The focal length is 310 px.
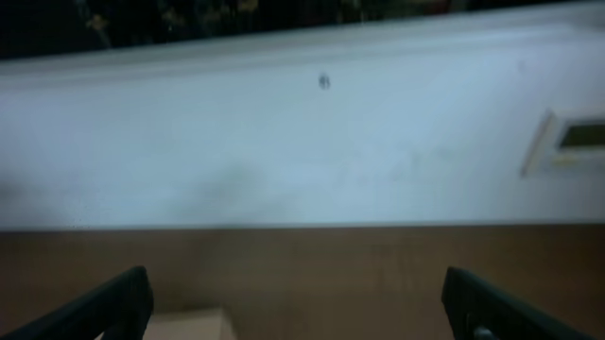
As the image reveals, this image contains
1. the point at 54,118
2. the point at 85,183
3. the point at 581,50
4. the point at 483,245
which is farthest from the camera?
the point at 85,183

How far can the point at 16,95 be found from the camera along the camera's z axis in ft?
1.678

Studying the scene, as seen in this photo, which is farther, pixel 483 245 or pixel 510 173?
pixel 483 245

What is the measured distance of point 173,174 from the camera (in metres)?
0.606

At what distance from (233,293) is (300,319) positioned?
0.451ft

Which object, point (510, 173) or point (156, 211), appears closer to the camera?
point (510, 173)

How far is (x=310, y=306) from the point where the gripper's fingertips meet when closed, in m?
0.488

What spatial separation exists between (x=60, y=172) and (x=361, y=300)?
25.58 inches

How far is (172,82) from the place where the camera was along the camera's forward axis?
18.72 inches

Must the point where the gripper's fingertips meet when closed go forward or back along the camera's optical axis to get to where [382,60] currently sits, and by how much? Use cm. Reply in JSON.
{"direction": "forward", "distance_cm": 33.8}

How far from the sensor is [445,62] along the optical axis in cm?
42.9

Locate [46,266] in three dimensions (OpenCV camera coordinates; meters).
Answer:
(-0.554, 0.214, 0.664)

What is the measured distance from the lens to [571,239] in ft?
1.911

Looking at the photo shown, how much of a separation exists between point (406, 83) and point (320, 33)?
14.5 centimetres

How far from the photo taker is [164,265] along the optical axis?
25.03 inches

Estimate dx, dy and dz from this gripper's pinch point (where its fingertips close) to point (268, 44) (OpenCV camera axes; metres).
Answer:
(-0.044, -0.213, 0.344)

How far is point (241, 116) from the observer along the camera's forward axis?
1.669ft

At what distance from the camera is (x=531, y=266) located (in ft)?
1.797

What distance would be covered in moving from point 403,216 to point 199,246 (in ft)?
1.440

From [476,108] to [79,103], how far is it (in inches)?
25.46

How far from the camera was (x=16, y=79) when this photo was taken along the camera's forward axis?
493 mm

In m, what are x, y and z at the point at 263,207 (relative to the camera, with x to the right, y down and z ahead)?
(-0.077, 0.081, 0.651)

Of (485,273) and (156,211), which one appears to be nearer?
(485,273)

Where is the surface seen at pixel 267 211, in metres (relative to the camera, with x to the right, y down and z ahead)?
(-0.070, 0.090, 0.659)

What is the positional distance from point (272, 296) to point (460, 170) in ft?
1.348

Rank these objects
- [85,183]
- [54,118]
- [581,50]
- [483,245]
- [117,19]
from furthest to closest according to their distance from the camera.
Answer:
[85,183]
[483,245]
[54,118]
[117,19]
[581,50]

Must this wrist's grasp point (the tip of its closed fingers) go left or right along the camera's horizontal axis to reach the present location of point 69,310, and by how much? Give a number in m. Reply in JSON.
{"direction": "left", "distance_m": 0.049}
